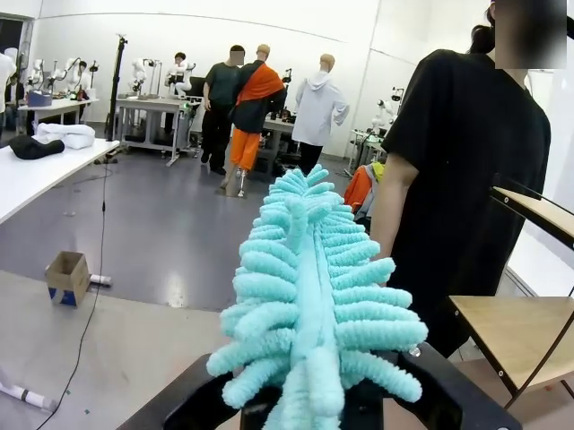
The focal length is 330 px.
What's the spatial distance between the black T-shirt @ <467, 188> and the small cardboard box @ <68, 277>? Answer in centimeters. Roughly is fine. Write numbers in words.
One hundred seventy-seven centimetres
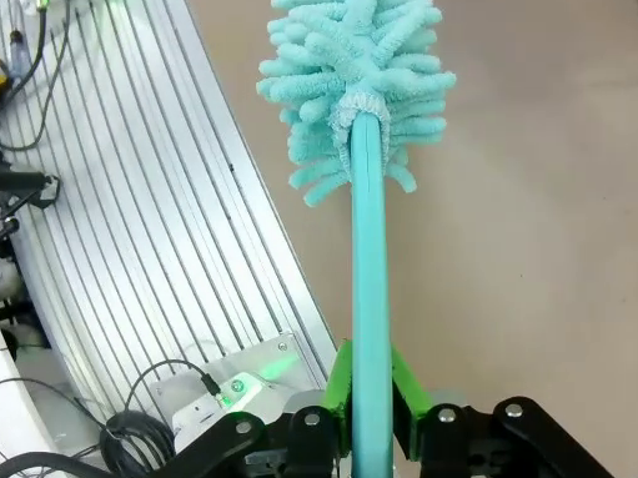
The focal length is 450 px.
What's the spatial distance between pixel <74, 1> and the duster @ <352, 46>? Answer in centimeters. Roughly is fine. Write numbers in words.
Sixty-six centimetres
